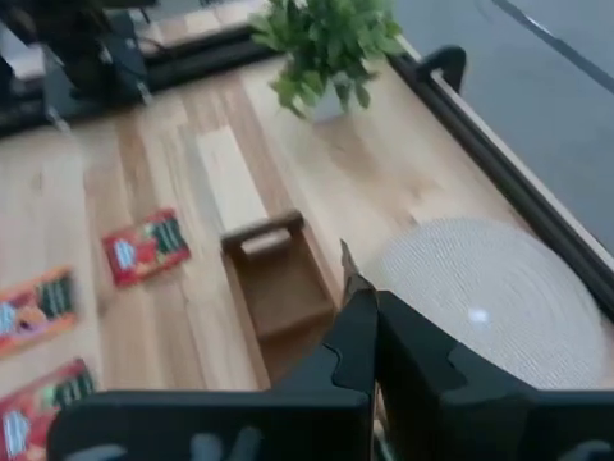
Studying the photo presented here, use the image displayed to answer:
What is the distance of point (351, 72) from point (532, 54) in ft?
6.196

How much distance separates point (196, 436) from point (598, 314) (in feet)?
1.264

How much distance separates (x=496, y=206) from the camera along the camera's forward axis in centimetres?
40.4

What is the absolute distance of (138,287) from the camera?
0.396 metres

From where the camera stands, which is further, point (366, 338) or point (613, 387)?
point (613, 387)

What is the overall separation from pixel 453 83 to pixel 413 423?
0.528 meters

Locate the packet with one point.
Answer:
(348,266)

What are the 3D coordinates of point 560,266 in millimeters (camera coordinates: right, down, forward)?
(224, 32, 351)

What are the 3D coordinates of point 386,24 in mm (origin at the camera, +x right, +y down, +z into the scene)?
(79, -203, 406)

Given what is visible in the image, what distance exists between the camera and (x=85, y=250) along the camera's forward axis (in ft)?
1.400

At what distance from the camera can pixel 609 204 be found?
53.99 inches

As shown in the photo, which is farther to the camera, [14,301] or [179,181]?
[179,181]

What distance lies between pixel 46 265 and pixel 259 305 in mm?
222

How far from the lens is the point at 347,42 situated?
0.396 metres

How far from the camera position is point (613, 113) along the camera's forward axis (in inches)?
63.49

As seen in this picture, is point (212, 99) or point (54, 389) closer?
point (54, 389)

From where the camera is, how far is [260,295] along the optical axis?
0.370 metres

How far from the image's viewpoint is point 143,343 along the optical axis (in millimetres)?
364
